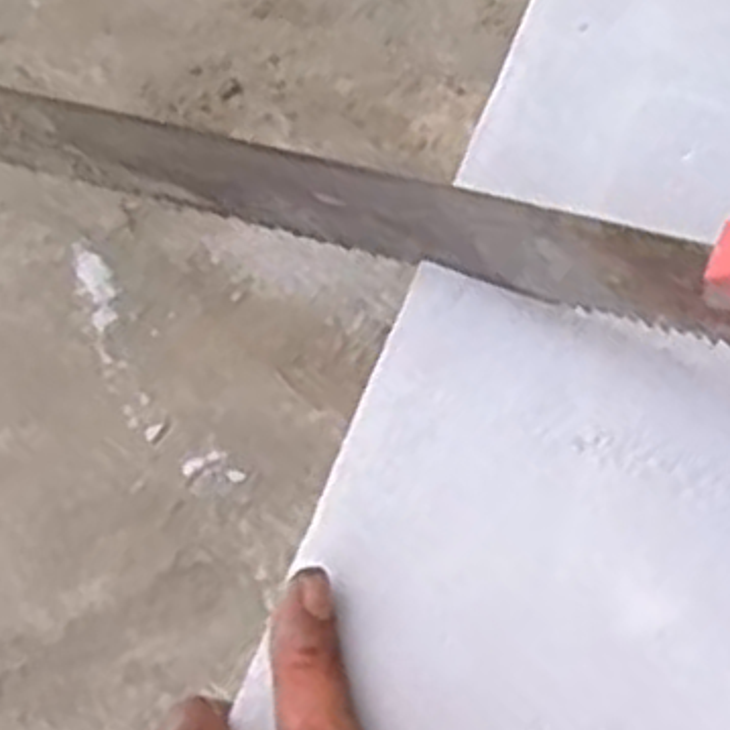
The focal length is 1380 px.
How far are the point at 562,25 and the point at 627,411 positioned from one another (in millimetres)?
162

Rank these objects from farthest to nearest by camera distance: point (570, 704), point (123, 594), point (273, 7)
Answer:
point (273, 7)
point (123, 594)
point (570, 704)

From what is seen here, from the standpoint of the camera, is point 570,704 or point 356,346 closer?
point 570,704

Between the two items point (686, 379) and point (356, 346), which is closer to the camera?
point (686, 379)

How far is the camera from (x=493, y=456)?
479 millimetres

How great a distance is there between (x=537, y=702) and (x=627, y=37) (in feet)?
0.844

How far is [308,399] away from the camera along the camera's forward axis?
0.606 metres

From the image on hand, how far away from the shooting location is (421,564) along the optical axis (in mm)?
466

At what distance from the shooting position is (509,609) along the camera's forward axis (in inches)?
18.20

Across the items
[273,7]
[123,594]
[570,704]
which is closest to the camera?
[570,704]

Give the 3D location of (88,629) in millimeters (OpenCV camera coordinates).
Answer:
(-110, 105, 574)

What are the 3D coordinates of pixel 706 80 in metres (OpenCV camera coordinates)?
(0.134, -0.111, 0.529)

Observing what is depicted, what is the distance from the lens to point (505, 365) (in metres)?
0.490

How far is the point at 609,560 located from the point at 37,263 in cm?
29.7

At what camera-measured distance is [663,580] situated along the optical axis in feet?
1.529

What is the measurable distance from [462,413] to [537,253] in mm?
64

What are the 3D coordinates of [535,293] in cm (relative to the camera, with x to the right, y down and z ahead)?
(6.1, -2.6, 49.4)

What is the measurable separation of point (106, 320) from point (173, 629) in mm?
138

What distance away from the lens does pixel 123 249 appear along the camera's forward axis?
2.063ft

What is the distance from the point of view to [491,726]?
451mm

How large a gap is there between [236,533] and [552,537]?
0.162 metres

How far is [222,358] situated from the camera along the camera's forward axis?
613 mm
